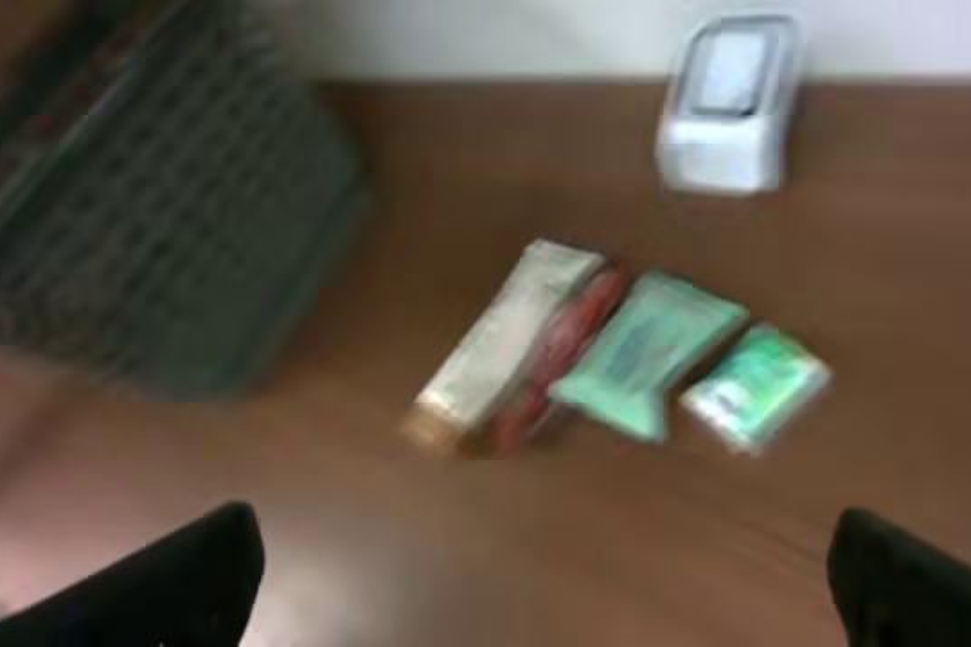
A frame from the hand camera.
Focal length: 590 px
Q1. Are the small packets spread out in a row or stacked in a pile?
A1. They are laid out side by side in a row.

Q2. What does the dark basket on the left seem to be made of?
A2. Plastic, by the look of it

Q3. In order to align with the spot at pixel (504,342), should the arm translate left or right?
A3. Confirmed: left.

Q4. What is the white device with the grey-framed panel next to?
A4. It is next to the pale wall at the back of the brown surface.

